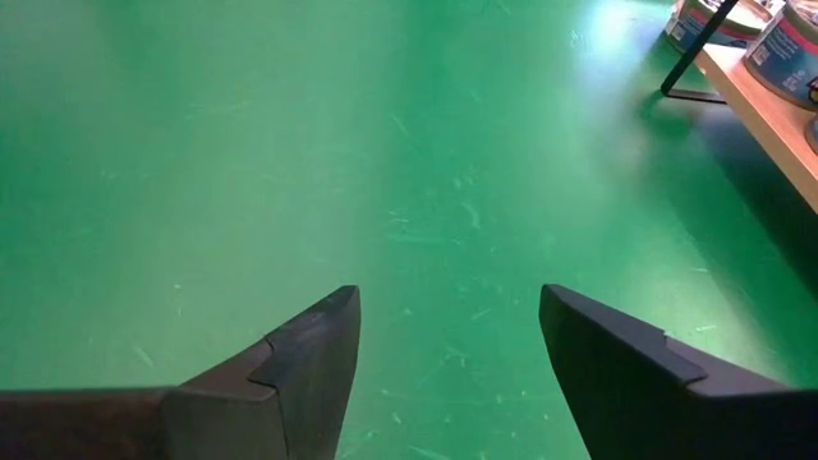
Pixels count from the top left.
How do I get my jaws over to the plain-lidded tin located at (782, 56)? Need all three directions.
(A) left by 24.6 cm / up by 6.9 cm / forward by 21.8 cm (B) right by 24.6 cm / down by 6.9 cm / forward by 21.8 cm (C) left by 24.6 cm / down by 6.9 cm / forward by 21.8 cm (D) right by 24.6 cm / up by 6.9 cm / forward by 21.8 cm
(D)
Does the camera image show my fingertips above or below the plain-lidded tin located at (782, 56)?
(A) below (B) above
(A)
